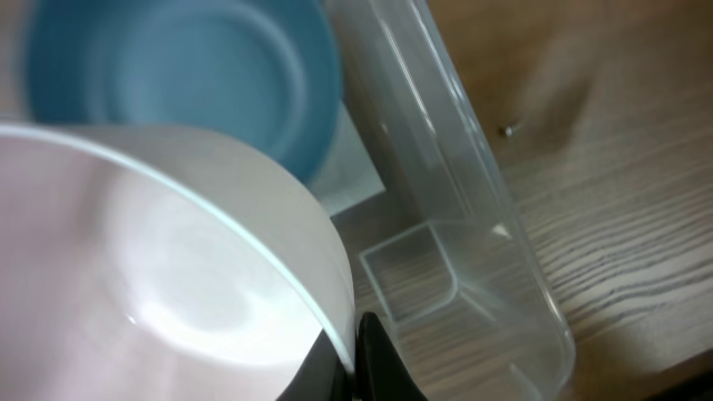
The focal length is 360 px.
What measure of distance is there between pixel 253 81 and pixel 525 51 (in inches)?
9.55

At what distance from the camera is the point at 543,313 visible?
1.108ft

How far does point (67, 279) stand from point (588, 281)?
0.39 m

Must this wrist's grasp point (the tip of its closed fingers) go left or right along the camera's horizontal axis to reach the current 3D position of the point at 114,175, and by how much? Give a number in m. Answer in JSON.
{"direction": "left", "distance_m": 0.075}

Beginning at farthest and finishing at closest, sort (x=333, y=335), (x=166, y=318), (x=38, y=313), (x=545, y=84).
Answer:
(x=545, y=84), (x=166, y=318), (x=38, y=313), (x=333, y=335)

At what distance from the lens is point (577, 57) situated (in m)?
0.33

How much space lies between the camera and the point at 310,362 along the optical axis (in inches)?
2.61

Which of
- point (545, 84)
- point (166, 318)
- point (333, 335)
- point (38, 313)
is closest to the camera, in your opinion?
point (333, 335)

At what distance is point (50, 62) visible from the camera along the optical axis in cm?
24.0

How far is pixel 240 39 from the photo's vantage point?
0.913 feet

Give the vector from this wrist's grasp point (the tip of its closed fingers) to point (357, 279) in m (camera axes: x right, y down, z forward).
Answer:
(0.000, 0.036, 0.228)

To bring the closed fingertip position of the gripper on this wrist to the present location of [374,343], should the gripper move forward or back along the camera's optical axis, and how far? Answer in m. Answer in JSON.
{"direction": "back", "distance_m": 0.022}

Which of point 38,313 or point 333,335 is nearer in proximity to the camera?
point 333,335

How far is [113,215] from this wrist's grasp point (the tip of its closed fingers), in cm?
8.8

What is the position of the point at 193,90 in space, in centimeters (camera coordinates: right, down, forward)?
(-13.0, -8.7, 28.3)

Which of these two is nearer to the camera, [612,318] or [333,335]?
[333,335]

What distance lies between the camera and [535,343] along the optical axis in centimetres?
33.8

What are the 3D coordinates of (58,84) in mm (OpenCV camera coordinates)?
(-207, -81, 248)

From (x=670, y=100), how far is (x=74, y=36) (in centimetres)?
50.0

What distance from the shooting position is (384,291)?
32.6 cm

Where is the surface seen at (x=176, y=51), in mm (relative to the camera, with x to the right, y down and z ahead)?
(-140, -115, 277)

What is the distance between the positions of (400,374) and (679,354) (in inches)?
17.18

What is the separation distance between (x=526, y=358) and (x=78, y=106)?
16.85 inches

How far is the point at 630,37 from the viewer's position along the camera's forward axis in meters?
0.33

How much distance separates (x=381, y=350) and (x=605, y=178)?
1.164 feet

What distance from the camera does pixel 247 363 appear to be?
0.14 m

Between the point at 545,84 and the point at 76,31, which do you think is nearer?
the point at 76,31
